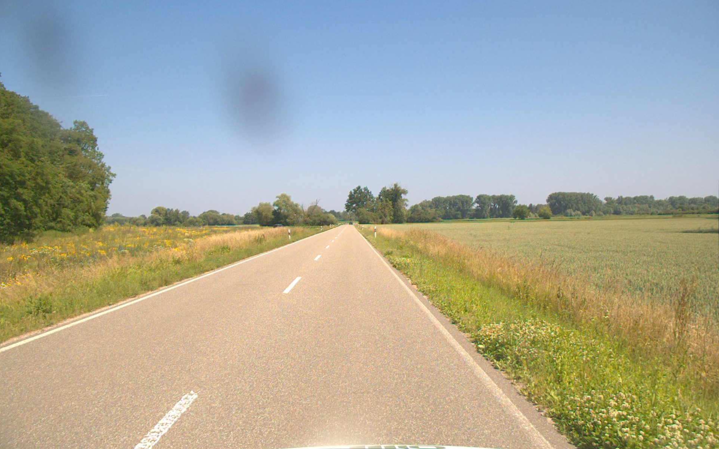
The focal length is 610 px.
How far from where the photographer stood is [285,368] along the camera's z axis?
6443 mm

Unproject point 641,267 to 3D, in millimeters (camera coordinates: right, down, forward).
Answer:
(10485, 1514, 22394)

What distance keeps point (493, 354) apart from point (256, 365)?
8.91 ft

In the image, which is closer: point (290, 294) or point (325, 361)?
point (325, 361)

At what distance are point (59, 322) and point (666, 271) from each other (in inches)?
712

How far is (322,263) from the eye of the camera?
908 inches

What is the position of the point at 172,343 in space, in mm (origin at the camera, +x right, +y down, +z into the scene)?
(-2415, 1464, 7851)

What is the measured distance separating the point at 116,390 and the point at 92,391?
21 cm

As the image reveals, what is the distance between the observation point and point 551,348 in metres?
6.46

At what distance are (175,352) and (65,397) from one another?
198cm

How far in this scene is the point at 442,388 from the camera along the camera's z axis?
18.5 ft

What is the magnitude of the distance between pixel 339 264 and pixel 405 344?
15392 millimetres

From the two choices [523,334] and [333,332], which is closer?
[523,334]

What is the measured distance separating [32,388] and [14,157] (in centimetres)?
5768

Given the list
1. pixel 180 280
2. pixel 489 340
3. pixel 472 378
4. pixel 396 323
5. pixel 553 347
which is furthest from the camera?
pixel 180 280

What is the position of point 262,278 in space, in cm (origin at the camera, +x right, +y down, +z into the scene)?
(-272, 145, 1696)

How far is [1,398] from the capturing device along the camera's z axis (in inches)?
210

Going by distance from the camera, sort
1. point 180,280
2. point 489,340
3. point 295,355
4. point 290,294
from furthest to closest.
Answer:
1. point 180,280
2. point 290,294
3. point 489,340
4. point 295,355

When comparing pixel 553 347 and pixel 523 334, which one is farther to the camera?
pixel 523 334

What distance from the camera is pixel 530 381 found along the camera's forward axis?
588 cm

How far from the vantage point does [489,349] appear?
728cm

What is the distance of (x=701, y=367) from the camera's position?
626 cm

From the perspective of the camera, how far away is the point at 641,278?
60.6 feet
